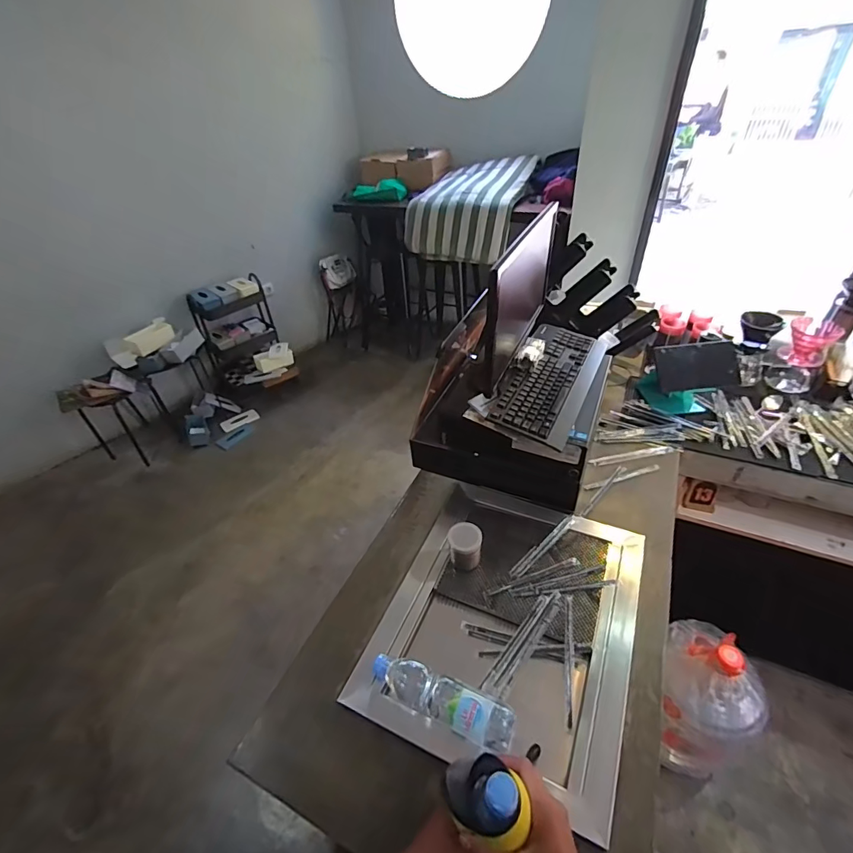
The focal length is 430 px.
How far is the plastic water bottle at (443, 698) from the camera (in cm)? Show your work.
Edges: (374, 662), (511, 738)
Real size ~ 25.7 cm
Size in the image = sqrt((511 - 374)**2 + (738 - 662)**2) = 157 px
Distance from the camera = focal length * real size / size in the image = 430 * 25.7 / 157 = 70.4 cm
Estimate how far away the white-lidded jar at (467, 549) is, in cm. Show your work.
Edges: (464, 521), (464, 571)
Real size ~ 10.3 cm
Size in the image = 571 - 521 = 50 px
Distance from the camera = focal length * real size / size in the image = 430 * 10.3 / 50 = 88.6 cm
